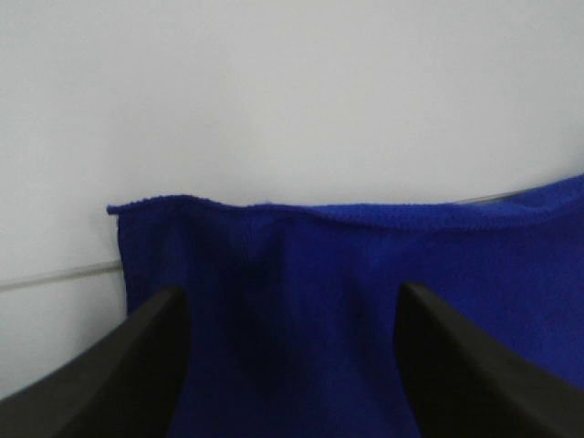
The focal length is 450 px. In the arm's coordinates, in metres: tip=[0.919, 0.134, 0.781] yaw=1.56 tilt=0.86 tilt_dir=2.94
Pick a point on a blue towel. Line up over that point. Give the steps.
Blue towel: pixel (293, 285)
Where the gripper would land: (257, 346)
Gap right in the image ~ 0.012 m
Gap up in the image ~ 0.023 m
Image right, in the arm's axes = (cos(yaw), sin(yaw)) = (cos(1.56), sin(1.56)) = (0.011, 1.000)
Image up, in the arm's axes = (-sin(yaw), cos(yaw)) = (-1.000, 0.011)
Move = gap right * image right + gap up * image up = 0.012 * (0.011, 1.000) + 0.023 * (-1.000, 0.011) = (-0.023, 0.012) m
Target = tip + move = (0.919, 0.134) + (-0.023, 0.012) = (0.896, 0.146) m
Length of the move = sqrt((-0.023)**2 + 0.012**2) = 0.026 m
Lined up before the move (within 0.02 m)? 0.026 >= 0.02, so no
